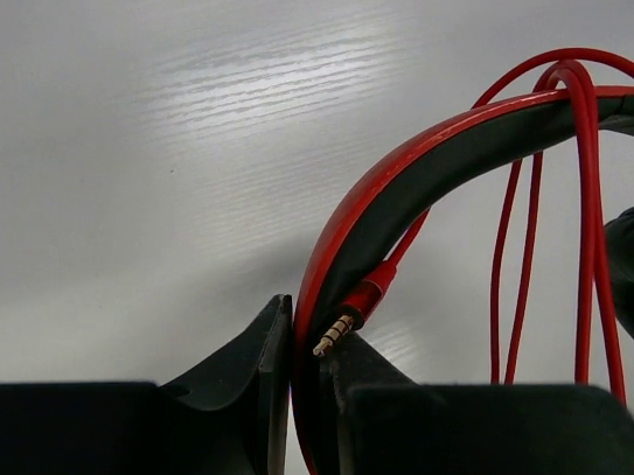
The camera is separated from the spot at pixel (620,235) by 5.6 in.
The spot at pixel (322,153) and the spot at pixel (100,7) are 5.2 in apart.
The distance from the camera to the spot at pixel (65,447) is 1.2 in.
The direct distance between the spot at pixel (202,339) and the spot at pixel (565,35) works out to 12.2 in.
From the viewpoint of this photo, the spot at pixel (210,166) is 9.6 in away.
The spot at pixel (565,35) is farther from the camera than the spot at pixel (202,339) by 2.6 in.
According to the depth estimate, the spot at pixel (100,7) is 8.9 in from the camera.
